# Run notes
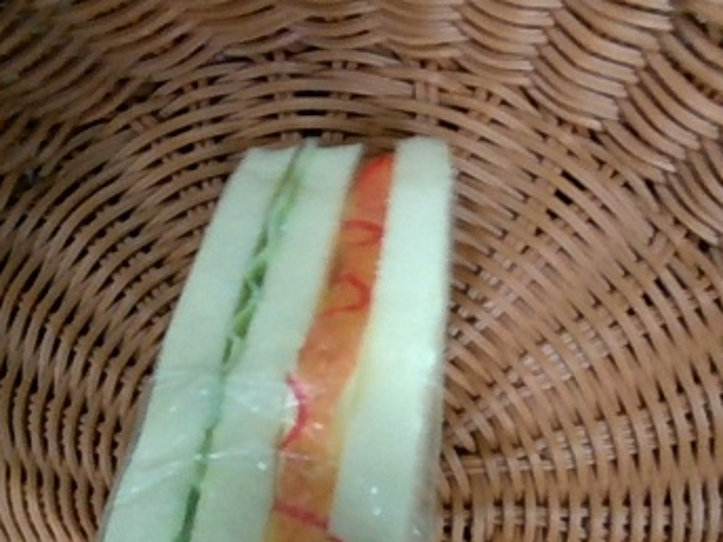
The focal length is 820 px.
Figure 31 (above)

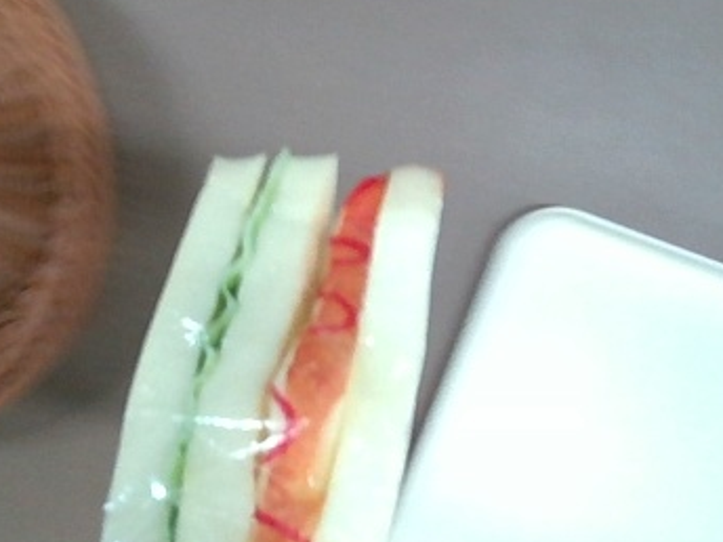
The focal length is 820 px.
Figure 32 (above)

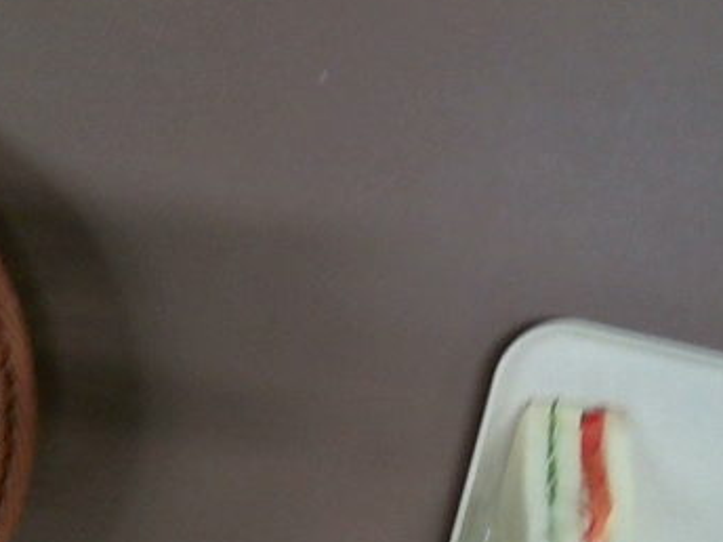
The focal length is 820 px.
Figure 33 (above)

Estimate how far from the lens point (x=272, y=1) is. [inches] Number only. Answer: 15.1
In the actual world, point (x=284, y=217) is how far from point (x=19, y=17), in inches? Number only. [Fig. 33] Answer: 6.1
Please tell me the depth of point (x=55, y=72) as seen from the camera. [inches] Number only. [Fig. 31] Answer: 7.3
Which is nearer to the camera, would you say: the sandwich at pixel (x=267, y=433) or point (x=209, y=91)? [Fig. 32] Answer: sandwich at pixel (x=267, y=433)
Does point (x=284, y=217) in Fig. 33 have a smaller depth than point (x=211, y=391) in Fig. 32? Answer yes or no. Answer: No.
